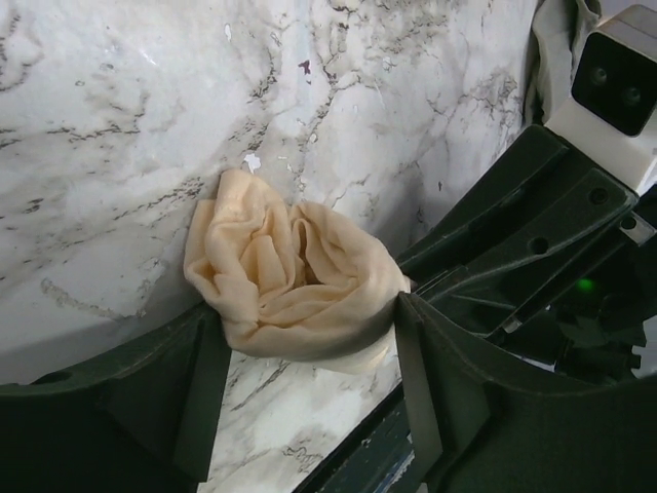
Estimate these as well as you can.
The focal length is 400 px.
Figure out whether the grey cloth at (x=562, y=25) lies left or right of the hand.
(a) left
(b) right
b
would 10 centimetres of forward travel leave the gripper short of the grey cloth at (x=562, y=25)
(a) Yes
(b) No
a
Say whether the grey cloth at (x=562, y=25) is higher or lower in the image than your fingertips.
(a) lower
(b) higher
b
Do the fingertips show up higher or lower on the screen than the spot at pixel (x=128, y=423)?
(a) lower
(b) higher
b
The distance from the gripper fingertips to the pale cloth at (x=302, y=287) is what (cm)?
1.3 centimetres
